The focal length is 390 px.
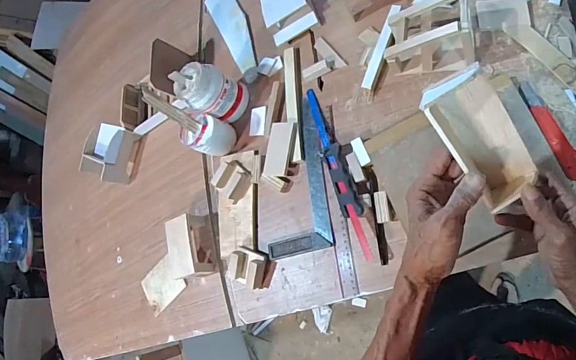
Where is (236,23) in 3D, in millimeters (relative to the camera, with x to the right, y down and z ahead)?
(-131, -327, 779)

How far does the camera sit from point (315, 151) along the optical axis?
24.85 inches

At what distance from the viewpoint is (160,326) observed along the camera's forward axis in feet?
2.495

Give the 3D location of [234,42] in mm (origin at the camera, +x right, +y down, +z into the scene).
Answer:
(-127, -278, 768)

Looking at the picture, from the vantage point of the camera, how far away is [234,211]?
26.69 inches

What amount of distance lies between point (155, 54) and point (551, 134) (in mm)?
722

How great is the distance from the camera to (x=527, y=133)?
0.464 m

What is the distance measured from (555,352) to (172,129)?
79.9cm

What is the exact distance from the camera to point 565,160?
41.8 centimetres

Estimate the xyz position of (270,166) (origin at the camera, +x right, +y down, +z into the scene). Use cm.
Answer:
(-2.9, -2.3, 64.9)

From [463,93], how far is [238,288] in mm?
498

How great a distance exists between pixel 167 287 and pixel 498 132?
0.662 m

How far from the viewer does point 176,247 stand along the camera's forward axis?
68.2 cm

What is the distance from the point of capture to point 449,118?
13.30 inches

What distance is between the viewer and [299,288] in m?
0.606

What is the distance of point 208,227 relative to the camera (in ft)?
2.372
